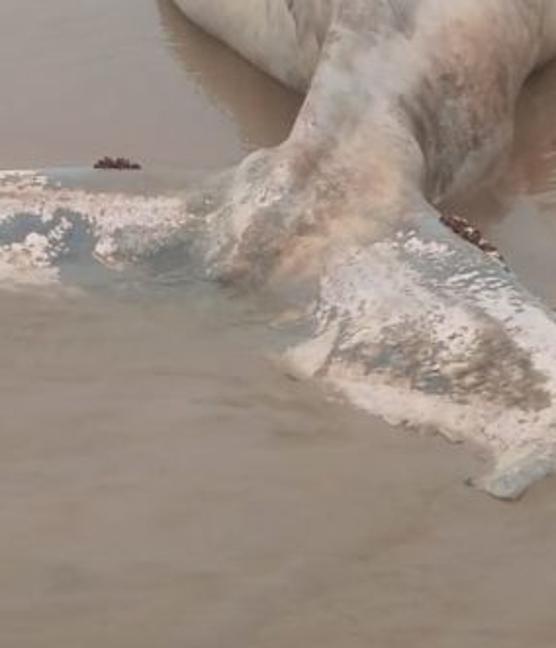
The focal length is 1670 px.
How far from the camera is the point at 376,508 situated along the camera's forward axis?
2869 mm

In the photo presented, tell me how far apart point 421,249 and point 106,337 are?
744 mm

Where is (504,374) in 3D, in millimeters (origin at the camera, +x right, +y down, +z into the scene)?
(432, 95, 3240)

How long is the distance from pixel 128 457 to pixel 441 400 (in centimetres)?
63

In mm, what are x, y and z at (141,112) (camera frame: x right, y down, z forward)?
(-444, -689, 5421)

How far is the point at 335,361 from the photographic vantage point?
3.46m

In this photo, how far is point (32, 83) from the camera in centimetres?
563

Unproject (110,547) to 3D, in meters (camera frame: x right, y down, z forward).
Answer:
(-0.27, 0.35, 2.71)

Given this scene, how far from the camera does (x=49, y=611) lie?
8.26 feet

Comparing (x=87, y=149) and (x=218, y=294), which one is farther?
(x=87, y=149)

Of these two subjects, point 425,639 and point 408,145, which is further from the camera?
point 408,145

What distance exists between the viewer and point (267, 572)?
2662 millimetres

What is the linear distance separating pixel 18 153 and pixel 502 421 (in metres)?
2.30

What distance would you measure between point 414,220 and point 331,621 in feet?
5.12

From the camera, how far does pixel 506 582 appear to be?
2651 millimetres

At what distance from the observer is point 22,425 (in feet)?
10.2

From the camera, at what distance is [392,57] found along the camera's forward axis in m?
4.57

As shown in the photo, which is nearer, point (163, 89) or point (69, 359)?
point (69, 359)

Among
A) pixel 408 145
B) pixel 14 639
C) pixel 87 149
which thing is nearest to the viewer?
pixel 14 639

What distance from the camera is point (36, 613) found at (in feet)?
8.24

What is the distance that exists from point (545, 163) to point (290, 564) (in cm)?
251

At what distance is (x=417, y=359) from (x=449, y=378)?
0.35ft

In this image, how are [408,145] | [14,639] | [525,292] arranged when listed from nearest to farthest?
[14,639], [525,292], [408,145]
